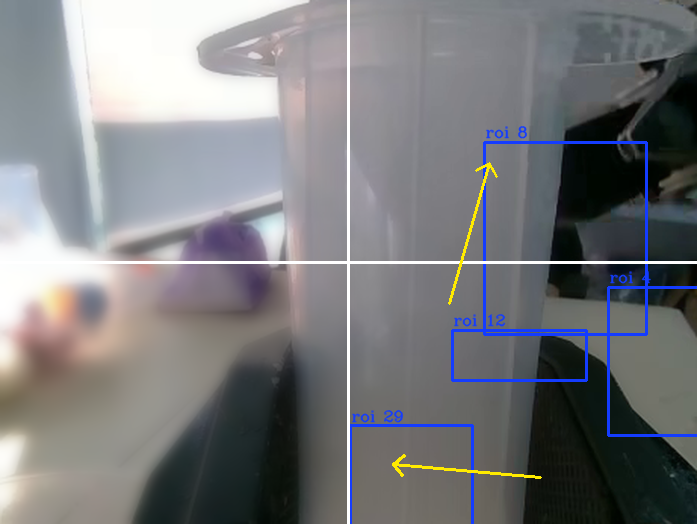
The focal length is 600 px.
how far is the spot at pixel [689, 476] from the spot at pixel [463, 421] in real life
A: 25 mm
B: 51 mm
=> A
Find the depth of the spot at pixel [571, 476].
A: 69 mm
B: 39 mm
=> A
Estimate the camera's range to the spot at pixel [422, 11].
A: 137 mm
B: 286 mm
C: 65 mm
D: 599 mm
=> C
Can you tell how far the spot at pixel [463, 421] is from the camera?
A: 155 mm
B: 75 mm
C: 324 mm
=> B
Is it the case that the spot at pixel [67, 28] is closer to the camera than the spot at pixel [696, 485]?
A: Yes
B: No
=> B
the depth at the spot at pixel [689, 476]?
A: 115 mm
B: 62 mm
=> B
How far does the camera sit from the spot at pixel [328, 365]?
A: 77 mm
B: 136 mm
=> A
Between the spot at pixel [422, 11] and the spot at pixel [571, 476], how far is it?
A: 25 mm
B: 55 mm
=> B
